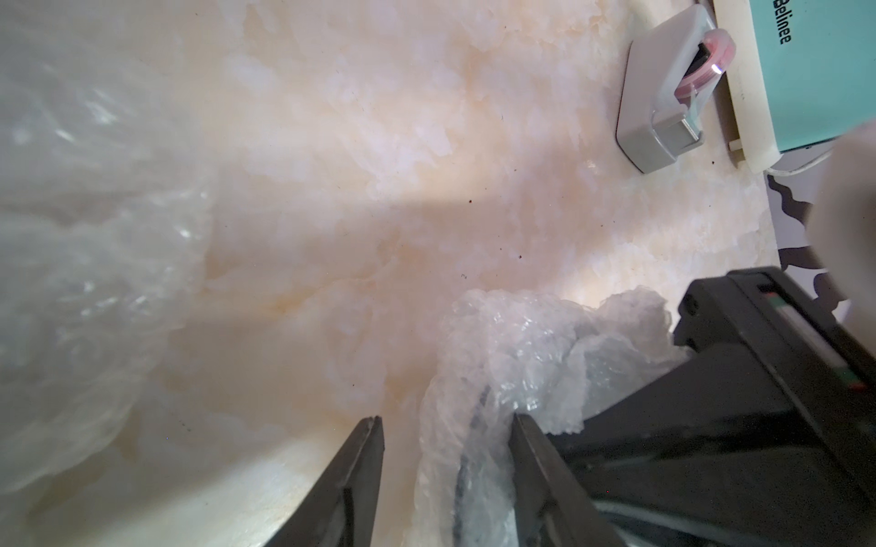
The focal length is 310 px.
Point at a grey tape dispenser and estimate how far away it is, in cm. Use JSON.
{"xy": [664, 94], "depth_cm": 23.2}
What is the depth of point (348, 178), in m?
0.133
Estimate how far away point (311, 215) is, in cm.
12.4
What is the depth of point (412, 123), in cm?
15.2
